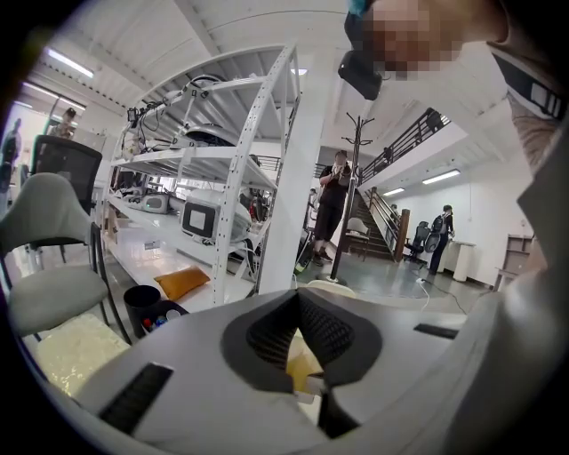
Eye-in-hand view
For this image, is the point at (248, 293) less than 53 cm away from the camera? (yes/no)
No
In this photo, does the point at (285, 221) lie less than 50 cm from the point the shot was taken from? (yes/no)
No
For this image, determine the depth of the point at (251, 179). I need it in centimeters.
84.8 cm
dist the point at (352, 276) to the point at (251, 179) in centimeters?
138.3 cm
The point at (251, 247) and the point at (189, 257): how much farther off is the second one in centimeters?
33.1 cm
